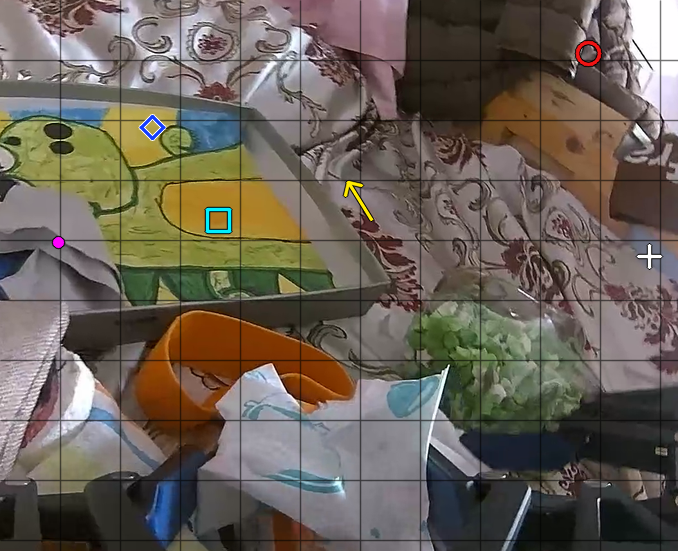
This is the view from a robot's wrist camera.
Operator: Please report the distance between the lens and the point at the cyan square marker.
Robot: Estimated at 35.1 centimeters.
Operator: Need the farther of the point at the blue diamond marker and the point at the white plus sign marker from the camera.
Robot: The point at the white plus sign marker is further.
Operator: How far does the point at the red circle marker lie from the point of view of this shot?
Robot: The point at the red circle marker sits about 74.6 centimeters away.
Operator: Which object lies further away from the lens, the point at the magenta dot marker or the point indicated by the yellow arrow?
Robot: The point indicated by the yellow arrow sits farther back.
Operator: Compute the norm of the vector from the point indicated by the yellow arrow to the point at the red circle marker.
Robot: That's roughly 57.9 centimeters.
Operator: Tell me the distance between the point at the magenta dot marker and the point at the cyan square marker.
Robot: Approximately 13.7 centimeters.
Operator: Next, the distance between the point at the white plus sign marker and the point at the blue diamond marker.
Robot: About 59.3 centimeters.
